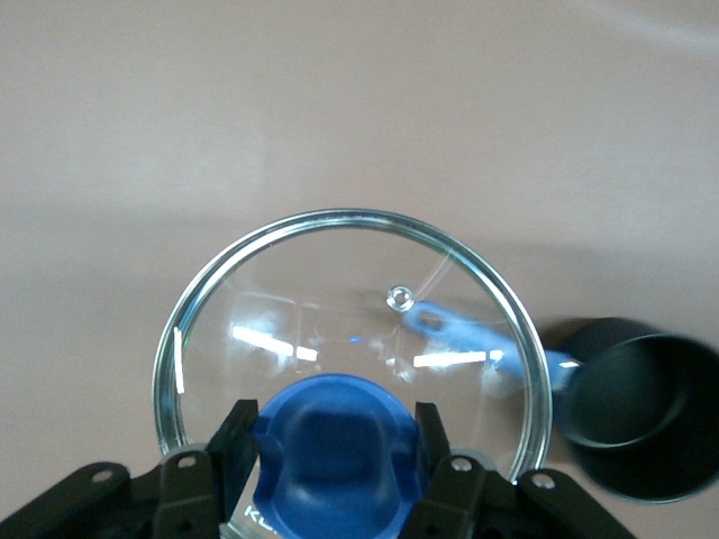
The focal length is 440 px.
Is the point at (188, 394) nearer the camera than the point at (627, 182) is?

no

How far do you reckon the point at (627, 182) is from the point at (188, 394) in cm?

60.4 cm

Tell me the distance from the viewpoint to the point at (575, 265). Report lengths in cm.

46.8 cm

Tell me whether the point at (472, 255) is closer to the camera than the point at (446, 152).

yes

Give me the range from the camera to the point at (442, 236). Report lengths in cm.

18.9 cm

